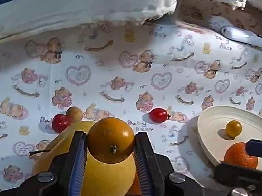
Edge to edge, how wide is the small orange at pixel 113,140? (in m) Around 0.026 meters across.
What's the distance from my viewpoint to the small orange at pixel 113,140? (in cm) Maybe 10.9 centimeters.
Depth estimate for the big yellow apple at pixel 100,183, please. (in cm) It's roughly 14.7 centimeters from the lens.
